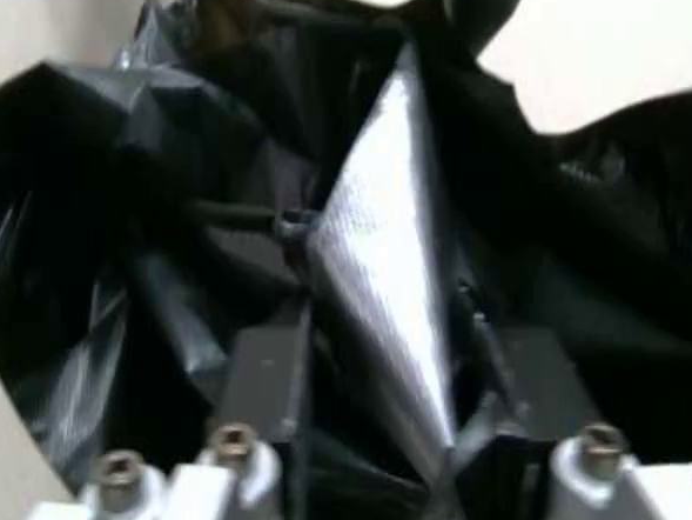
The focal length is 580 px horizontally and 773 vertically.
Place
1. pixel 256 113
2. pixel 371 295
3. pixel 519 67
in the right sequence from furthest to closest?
pixel 519 67
pixel 256 113
pixel 371 295

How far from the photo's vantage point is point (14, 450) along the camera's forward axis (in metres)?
0.232

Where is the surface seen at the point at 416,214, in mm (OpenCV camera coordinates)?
(14, -7, 118)

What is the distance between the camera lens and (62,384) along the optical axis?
133mm

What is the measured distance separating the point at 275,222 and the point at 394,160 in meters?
0.029

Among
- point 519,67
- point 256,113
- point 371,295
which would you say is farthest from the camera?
point 519,67

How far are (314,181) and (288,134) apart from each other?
0.44 inches

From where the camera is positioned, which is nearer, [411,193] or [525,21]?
[411,193]

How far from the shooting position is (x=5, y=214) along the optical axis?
0.130 metres

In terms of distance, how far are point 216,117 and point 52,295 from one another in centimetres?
5.0

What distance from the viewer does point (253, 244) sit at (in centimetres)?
13.3

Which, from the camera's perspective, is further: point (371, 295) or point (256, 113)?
point (256, 113)

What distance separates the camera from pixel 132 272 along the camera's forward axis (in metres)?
0.137

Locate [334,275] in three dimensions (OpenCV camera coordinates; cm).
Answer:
(-0.2, 0.3, 11.6)

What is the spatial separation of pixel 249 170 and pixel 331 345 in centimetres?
4.1

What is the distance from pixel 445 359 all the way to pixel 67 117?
9.3cm

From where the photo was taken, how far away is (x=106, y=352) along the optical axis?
13.3 centimetres

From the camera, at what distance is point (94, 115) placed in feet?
0.436

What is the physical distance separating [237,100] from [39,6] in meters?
0.164

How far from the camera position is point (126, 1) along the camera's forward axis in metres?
0.271

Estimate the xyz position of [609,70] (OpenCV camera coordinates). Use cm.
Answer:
(19.0, -10.2, 42.8)

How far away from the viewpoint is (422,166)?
0.122m
